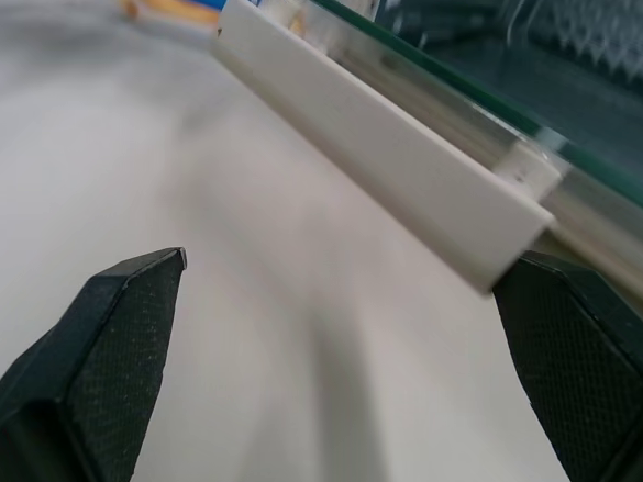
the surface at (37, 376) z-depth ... 5.7 centimeters
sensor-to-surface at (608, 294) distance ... 7.0 centimeters
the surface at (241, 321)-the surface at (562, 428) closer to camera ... the surface at (562, 428)
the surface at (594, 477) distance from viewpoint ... 6.6 centimeters
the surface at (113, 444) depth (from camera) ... 6.6 centimeters
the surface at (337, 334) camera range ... 16.9 centimeters
